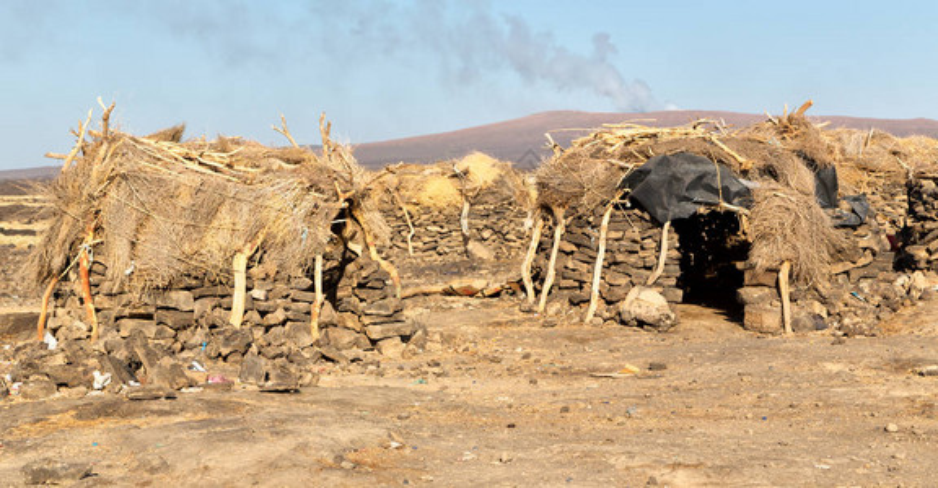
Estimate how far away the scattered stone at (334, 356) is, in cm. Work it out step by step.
Edge pixels: (318, 348), (350, 362)
True size ≈ 42.2 cm
Size in the image = √((350 - 318)² + (362 - 348)²) = 35 px
Focal length ≈ 890 px
Distance = focal length · true size / size in the image = 890 · 42.2 / 35 = 1073.1 cm
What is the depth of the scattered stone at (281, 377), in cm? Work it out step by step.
Edge pixels: (258, 385), (299, 385)
True size ≈ 41.8 cm
Size in the image = 299 - 258 = 41 px
Distance = focal length · true size / size in the image = 890 · 41.8 / 41 = 907.4 cm
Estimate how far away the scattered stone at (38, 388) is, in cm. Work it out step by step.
Edge pixels: (18, 391), (57, 387)
True size ≈ 36.8 cm
Size in the image = √((57 - 18)² + (391 - 387)²) = 39 px
Distance = focal length · true size / size in the image = 890 · 36.8 / 39 = 839.8 cm
